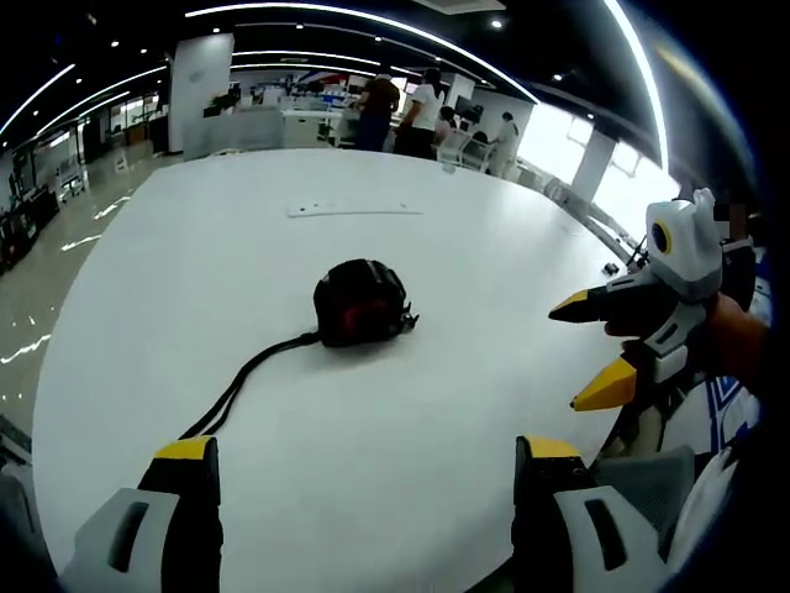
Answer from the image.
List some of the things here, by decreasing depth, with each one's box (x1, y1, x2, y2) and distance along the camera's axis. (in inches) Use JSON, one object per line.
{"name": "white chair", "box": [460, 138, 495, 173], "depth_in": 126.6}
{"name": "white chair", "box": [437, 130, 470, 167], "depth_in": 114.0}
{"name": "white plastic strip", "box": [286, 200, 423, 217], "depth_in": 18.5}
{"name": "black tape measure", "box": [180, 259, 418, 439], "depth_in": 8.8}

